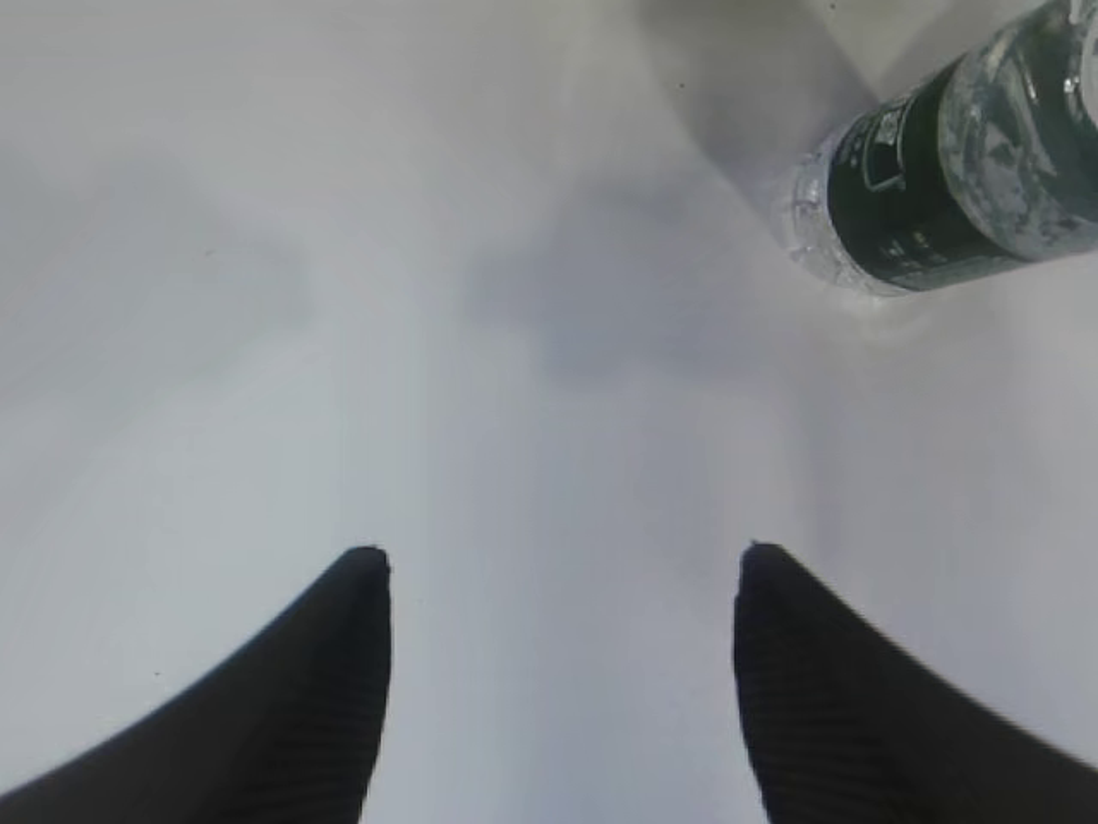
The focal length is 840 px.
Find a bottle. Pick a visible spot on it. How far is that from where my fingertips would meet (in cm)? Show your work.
Where the fingertips would meet: pixel (565, 606), depth ≈ 12.0 cm
Bottle: pixel (966, 181), depth ≈ 19.1 cm
Ahead = object depth - fingertip depth = 19.1 - 12.0 = 7.1 cm
Right of the fingertips ≈ 9.1 cm
Down from the fingertips ≈ -7.7 cm
Total distance = √(ahead² + right² + down²) = √(7.1² + 9.1² + (-7.7)²) = 13.9 cm
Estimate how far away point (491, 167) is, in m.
0.254
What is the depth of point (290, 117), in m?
0.244
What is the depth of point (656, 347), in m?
0.263
